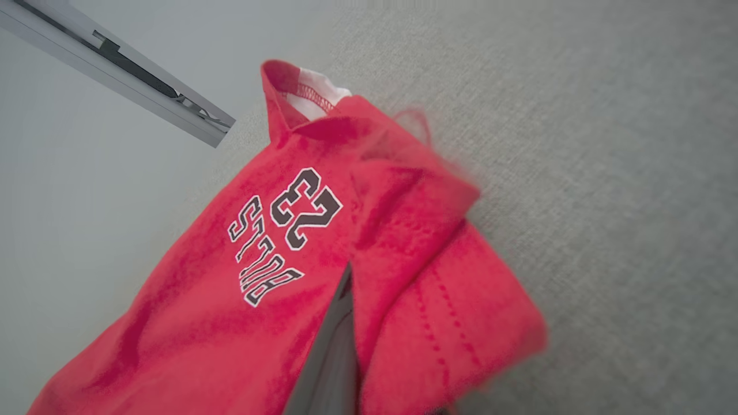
[request] Depth reading at point [575, 116]? (Unit: inches)
[reply] 3.4 inches
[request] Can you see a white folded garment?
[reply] no
[request] At which pixel can you see the garment, and how far away, in inches?
[reply] [230, 300], 4.9 inches
